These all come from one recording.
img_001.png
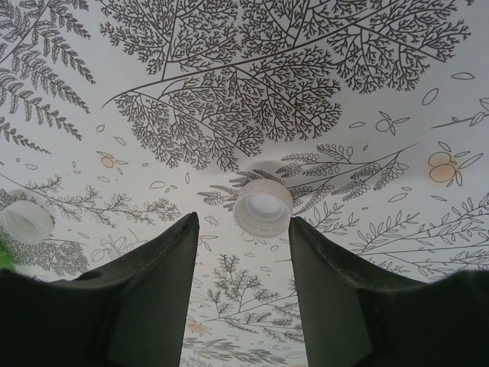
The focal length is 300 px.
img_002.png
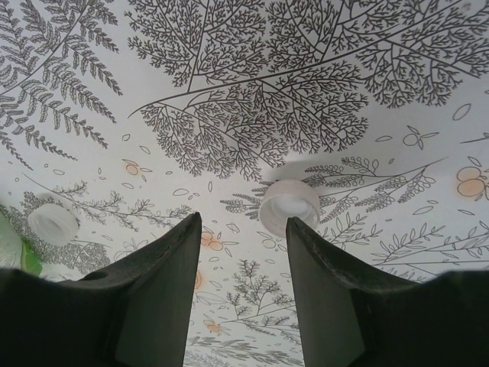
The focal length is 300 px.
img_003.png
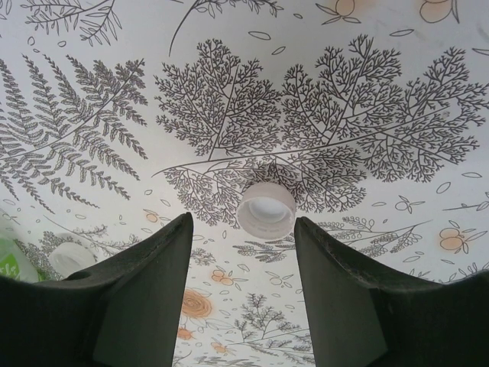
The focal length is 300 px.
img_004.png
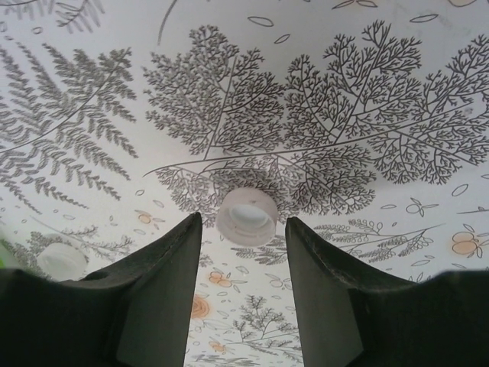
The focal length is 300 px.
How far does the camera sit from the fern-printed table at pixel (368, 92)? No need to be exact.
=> Approximately 113 millimetres
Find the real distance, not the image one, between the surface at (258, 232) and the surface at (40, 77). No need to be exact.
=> Approximately 127 millimetres
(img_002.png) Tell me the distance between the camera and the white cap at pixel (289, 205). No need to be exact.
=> Approximately 161 millimetres
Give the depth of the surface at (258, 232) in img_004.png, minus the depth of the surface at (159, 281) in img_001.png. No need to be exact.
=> 68 millimetres
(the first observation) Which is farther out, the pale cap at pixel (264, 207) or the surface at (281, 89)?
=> The pale cap at pixel (264, 207)
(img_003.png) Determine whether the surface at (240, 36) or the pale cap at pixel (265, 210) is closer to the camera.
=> The surface at (240, 36)
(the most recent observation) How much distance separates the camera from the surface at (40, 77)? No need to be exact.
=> Approximately 138 millimetres
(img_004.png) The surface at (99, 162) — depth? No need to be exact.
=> Approximately 164 millimetres
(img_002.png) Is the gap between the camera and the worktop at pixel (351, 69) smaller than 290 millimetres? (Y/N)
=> Y
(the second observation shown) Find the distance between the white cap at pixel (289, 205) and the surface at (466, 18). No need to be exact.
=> Approximately 104 millimetres
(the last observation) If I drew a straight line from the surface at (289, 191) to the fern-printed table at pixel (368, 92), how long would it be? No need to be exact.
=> Approximately 58 millimetres
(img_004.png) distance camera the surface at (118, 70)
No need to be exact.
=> Approximately 129 millimetres
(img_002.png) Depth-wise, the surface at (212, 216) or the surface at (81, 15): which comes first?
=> The surface at (81, 15)
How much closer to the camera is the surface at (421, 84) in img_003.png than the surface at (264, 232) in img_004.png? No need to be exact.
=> 35 millimetres
